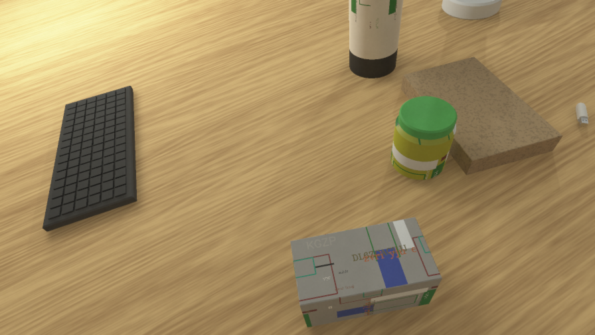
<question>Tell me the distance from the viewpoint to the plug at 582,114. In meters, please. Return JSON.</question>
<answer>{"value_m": 0.496}</answer>
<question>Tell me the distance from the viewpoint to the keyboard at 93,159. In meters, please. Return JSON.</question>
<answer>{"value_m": 0.553}</answer>
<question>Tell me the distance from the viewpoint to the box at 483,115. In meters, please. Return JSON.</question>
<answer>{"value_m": 0.492}</answer>
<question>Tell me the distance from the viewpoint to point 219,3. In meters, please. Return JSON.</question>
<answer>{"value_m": 0.917}</answer>
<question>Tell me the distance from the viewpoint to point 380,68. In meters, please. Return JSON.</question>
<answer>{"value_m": 0.613}</answer>
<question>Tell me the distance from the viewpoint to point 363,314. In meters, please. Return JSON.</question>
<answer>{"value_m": 0.360}</answer>
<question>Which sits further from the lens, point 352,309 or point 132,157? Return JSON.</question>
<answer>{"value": "point 132,157"}</answer>
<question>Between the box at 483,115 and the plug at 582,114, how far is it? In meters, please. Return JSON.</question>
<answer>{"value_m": 0.146}</answer>
